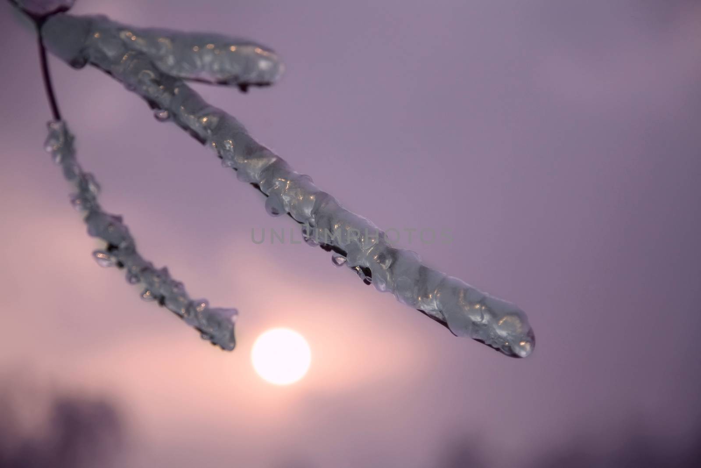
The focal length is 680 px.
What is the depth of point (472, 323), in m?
0.136
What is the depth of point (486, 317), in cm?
13.4
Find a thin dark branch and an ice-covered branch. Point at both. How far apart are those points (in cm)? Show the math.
Thin dark branch: pixel (47, 78), depth ≈ 15.5 cm
Ice-covered branch: pixel (269, 172), depth ≈ 15.2 cm
Difference in the image plane ≈ 5.5 cm
Depth difference = 15.5 - 15.2 = 0.3 cm
Distance = √(difference in the image plane² + depth difference²) = √(5.5² + 0.3²) = 5.5 cm
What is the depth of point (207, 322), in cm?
19.2
